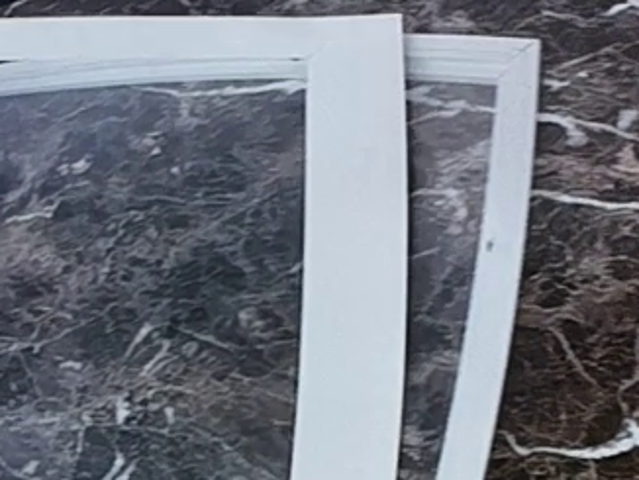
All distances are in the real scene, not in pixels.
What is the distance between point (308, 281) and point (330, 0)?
176 millimetres

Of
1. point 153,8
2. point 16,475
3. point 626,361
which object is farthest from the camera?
point 153,8

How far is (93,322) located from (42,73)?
20.1 centimetres

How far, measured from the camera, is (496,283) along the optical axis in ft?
0.979

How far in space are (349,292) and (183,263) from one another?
3.88 inches

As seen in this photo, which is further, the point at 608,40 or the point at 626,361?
the point at 608,40

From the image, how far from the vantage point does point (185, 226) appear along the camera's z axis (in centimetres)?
37.4

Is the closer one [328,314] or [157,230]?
[328,314]

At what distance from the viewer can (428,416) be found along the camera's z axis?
0.299 metres

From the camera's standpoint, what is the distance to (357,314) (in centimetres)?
32.4

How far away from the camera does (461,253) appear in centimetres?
32.0

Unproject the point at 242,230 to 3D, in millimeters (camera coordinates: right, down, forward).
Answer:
(-42, -5, 361)

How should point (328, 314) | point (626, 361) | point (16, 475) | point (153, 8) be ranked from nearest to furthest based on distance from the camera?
point (626, 361) → point (328, 314) → point (16, 475) → point (153, 8)

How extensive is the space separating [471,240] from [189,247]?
0.153m

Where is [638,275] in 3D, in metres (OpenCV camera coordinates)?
(0.149, 0.013, 0.291)

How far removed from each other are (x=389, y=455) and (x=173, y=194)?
0.192 metres

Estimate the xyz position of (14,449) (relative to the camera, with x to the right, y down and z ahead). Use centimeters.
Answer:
(-18.4, 12.5, 36.4)

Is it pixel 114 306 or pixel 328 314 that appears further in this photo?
pixel 114 306

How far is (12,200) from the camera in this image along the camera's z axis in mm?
427

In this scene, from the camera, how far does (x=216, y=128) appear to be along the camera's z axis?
1.277 ft

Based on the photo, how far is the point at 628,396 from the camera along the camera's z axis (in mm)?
275

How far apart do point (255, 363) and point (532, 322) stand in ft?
0.452

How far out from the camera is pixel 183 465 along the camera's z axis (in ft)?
1.073
